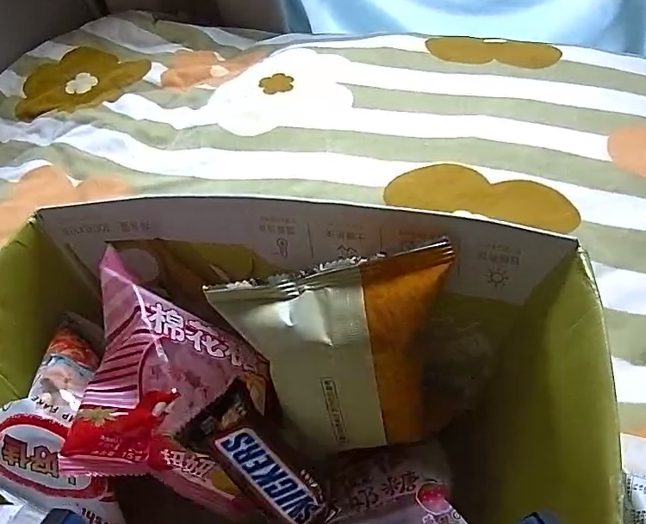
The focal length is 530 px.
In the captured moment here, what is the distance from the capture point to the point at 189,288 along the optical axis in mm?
259

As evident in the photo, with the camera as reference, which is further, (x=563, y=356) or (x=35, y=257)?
(x=35, y=257)

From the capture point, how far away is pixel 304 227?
22.5cm

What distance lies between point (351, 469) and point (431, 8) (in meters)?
1.19

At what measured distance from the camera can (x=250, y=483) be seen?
210 millimetres

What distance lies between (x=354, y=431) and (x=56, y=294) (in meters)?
0.20

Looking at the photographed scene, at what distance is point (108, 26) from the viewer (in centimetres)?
112.1

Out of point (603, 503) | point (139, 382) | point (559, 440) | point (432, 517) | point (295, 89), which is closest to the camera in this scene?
point (603, 503)

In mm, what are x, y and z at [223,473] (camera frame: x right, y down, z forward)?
(-43, 90, 211)

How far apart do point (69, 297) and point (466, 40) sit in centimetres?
87.2

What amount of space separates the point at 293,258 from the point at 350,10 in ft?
3.84

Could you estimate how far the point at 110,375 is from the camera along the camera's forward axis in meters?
0.22

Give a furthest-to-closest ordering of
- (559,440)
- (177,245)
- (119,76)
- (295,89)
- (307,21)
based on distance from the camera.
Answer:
(307,21), (119,76), (295,89), (177,245), (559,440)

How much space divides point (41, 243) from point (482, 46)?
0.85 meters

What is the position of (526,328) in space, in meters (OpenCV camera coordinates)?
(0.082, 0.024, 0.201)

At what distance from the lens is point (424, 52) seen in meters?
0.90

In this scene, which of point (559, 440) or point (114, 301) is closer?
point (559, 440)

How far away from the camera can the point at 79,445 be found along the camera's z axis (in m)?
0.20

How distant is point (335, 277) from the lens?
0.20m

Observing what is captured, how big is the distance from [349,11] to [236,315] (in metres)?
1.21

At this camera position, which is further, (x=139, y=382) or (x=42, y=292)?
(x=42, y=292)

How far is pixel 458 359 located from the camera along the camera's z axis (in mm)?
231

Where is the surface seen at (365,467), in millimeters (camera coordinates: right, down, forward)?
(19, 90, 220)
